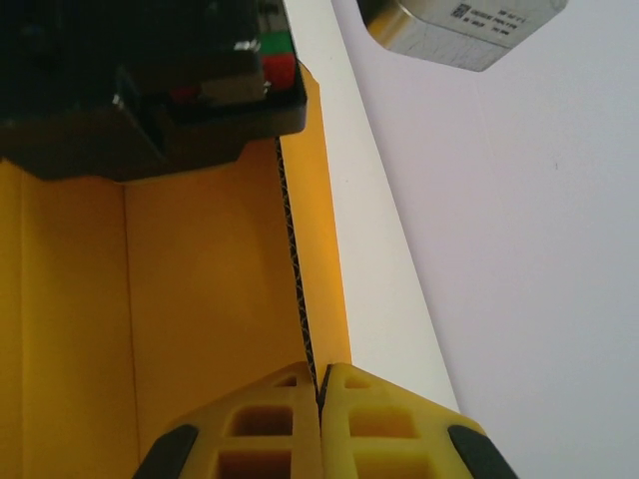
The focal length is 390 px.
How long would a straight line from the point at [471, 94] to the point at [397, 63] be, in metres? Estimated: 0.087 metres.
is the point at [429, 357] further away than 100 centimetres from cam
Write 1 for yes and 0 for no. 0
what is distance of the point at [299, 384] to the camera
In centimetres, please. Maybe 7.9 centimetres.
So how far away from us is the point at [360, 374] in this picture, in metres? Its depth is about 0.084 metres.
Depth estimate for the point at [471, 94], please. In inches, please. 15.7 inches, roughly.
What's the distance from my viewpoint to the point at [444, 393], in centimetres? Approximately 50.2 centimetres.
